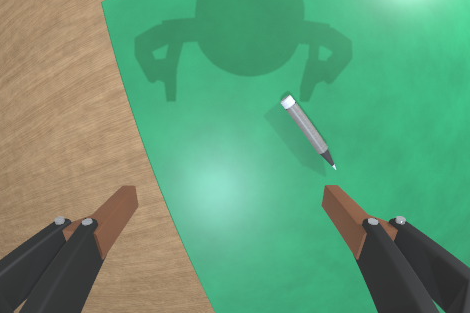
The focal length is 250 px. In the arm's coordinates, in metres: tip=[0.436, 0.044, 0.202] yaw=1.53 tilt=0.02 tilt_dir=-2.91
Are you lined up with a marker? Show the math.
Marker: at (307, 128)
Spot straight below the gripper: (230, 148)
Error right in the image ≈ 0.068 m
Error up in the image ≈ 0.023 m
Image right, in the arm's axes = (cos(yaw), sin(yaw)) = (cos(1.53), sin(1.53)) = (0.041, 0.999)
Image up, in the arm's axes = (-sin(yaw), cos(yaw)) = (-0.999, 0.041)
Move = error right × image right + error up × image up = 0.068 × (0.041, 0.999) + 0.023 × (-0.999, 0.041) = (-0.020, 0.069) m
Target = tip + move = (0.436, 0.044) + (-0.020, 0.069) = (0.416, 0.113) m
Length of the move = √((-0.020)² + 0.069²) = 0.072 m
Lined up (within 0.02 m)? 0.072 ≥ 0.02, so no
